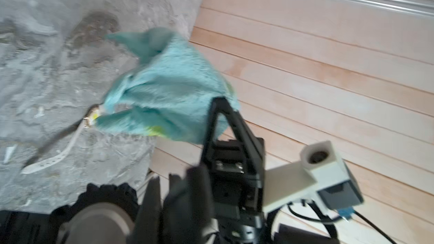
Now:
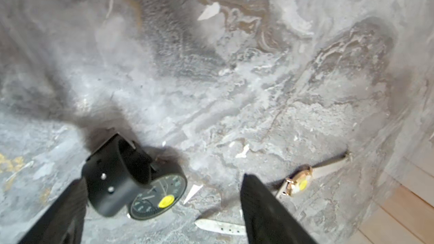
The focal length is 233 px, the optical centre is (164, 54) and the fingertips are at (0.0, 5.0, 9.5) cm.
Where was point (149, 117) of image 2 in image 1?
out of view
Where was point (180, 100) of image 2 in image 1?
out of view
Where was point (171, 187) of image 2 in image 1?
out of view
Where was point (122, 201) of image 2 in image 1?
out of view
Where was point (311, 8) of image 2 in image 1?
[47, 19]
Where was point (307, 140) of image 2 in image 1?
[87, 89]
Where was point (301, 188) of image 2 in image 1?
[94, 119]
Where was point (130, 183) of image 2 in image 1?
out of view
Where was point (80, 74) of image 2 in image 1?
out of view
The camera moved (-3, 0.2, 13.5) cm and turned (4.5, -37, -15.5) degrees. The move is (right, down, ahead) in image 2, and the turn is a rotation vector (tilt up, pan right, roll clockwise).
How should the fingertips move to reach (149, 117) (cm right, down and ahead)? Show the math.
In image 1: out of view, so can't triangulate
Depth ≈ 12.8 cm
Right of the camera ≈ -0.8 cm
Down from the camera ≈ 3.2 cm
From the fingertips = (right, down, depth) − fingertips = (-0.8, 3.2, 12.8) − (0.0, 5.0, 9.5) = (-0.8, -1.8, 3.3) cm
Would the fingertips close on that exact spot? no
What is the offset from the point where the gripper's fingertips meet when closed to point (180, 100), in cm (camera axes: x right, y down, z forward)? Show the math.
In image 1: out of view, so can't triangulate
Depth ≈ 13.2 cm
Right of the camera ≈ 0.9 cm
Down from the camera ≈ 2.4 cm
From the fingertips = (right, down, depth) − fingertips = (0.9, 2.4, 13.2) − (0.0, 5.0, 9.5) = (0.9, -2.6, 3.7) cm
Would the fingertips close on that exact spot? no
